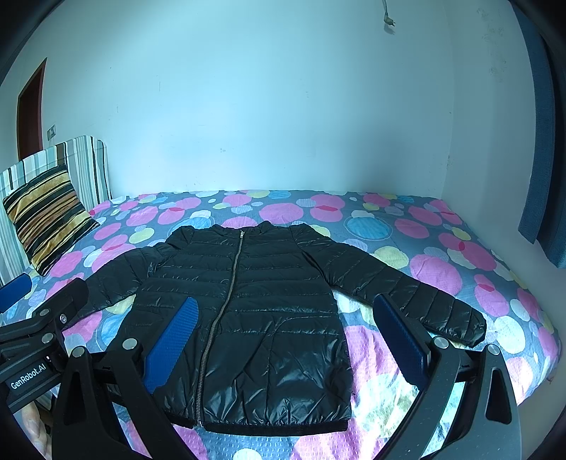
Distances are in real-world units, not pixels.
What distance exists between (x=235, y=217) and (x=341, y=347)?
22.17 inches

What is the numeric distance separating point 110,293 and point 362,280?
1.900 ft

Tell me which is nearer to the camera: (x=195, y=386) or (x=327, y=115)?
(x=195, y=386)

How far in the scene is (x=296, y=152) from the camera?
886 millimetres

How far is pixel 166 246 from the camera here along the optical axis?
529 mm

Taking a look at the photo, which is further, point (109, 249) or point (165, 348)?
point (109, 249)

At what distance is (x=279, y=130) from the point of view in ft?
2.75

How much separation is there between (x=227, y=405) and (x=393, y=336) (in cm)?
23.1

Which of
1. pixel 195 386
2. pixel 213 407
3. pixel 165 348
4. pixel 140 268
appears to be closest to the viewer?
pixel 165 348

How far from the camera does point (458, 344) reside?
27.9cm

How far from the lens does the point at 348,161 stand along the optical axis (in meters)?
0.89

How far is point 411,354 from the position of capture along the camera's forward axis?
67 mm

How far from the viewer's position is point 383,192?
94.8 centimetres

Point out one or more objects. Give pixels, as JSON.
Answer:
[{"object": "blue curtain", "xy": [541, 142]}]

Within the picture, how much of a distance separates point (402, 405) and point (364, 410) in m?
0.06

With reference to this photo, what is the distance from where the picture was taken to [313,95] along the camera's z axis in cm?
75.6

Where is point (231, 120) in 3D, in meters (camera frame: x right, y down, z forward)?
(-0.239, -0.503, 0.821)

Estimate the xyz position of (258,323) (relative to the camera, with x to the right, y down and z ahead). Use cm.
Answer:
(-4.6, 14.0, 33.2)
